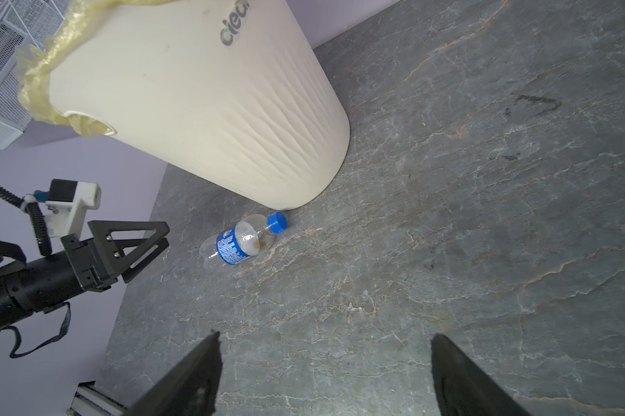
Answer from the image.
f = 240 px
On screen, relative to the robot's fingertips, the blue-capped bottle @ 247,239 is higher.
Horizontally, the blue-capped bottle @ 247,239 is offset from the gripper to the left.
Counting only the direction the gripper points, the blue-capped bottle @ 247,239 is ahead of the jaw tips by 26 cm.
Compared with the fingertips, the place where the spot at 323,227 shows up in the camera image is higher.
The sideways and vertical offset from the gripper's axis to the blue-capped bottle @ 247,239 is 12 cm left and 12 cm down.
